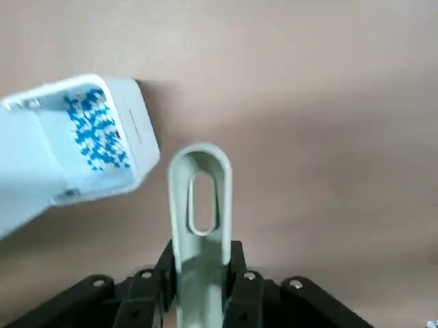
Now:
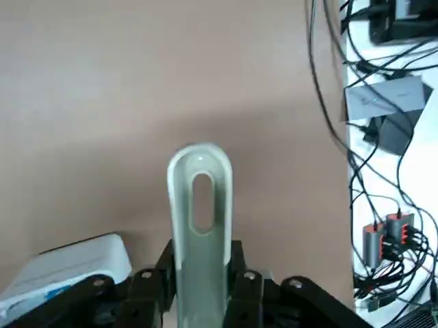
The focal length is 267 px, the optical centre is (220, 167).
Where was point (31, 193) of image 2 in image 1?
[56, 29]
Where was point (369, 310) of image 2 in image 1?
out of view
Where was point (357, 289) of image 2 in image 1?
out of view
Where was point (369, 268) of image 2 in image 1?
out of view
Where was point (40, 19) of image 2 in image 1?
out of view
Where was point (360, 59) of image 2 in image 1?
out of view
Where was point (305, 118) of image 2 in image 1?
out of view
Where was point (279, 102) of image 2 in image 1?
out of view
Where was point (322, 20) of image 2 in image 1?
out of view
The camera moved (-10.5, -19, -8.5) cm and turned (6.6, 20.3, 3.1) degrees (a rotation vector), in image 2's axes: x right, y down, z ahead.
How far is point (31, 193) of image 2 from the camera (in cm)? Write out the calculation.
Same point in image 1: (56, 29)
Lens distortion: small
Without the rotation = (56, 29) rotated by (-6.6, -20.3, -3.1) degrees = (-111, 39)
Parallax in y = 39 - 193 = -154 px
Pixels from centre = 39 - 167 = -128 px
Depth = (focal length * move down - pixels from centre * move ahead) / parallax = (267 * (-19) - (-128) * (-8.5)) / (-154) = (-5073 - 1088) / (-154) = -6161 / (-154) = 40.0 cm
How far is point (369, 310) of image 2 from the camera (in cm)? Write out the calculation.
Same point in image 1: out of view, so can't triangulate
Depth ≈ 66.6 cm
